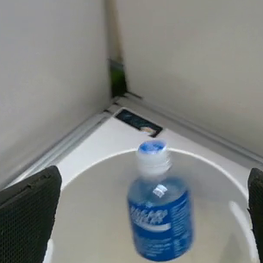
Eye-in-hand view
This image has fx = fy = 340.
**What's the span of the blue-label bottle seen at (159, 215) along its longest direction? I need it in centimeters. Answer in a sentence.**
The longest measurement of the blue-label bottle seen at (159, 215) is around 12.5 centimeters.

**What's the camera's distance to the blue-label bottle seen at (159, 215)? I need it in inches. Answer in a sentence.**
The range from the camera to the blue-label bottle seen at (159, 215) is 12.9 inches.

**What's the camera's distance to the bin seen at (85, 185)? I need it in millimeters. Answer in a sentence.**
The depth of the bin seen at (85, 185) is 328 millimeters.

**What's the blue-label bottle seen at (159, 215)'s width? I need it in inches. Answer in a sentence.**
The blue-label bottle seen at (159, 215) is approximately 2.5 inches in width.

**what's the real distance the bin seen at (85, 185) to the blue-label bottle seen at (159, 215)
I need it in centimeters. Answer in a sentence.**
The distance from the bin seen at (85, 185) to the blue-label bottle seen at (159, 215) is 7.8 centimeters.

